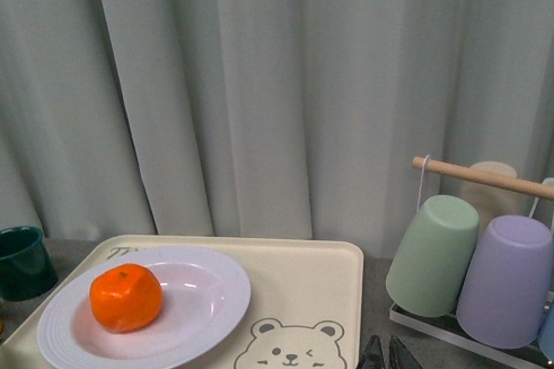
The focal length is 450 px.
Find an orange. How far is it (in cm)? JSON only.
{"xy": [125, 295], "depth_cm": 47.8}
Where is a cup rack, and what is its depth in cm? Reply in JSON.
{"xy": [529, 360], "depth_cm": 45.5}
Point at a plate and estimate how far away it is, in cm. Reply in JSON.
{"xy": [205, 283], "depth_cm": 56.4}
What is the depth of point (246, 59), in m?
0.497
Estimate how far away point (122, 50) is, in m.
0.496
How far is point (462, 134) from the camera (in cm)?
58.1
